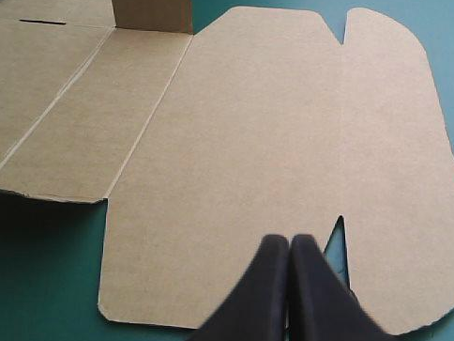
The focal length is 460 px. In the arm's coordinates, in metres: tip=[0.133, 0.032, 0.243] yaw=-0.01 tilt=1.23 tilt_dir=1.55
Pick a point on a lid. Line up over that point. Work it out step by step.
Lid: pixel (284, 130)
Spot straight below the gripper: below the picture
Error right in the picture ≈ 0.004 m
Error up in the picture ≈ 0.261 m
Picture right, in the arm's axes = (cos(yaw), sin(yaw)) = (cos(-0.01), sin(-0.01)) = (1.000, -0.010)
Picture up, in the arm's axes = (-sin(yaw), cos(yaw)) = (0.010, 1.000)
Move = error right × picture right + error up × picture up = 0.004 × (1.000, -0.010) + 0.261 × (0.010, 1.000) = (0.007, 0.261) m
Target = tip + move = (0.133, 0.032) + (0.007, 0.261) = (0.140, 0.293) m
Length of the move = √(0.007² + 0.261²) = 0.261 m
Already lined up (within 0.02 m)? 0.261 ≥ 0.02, so no
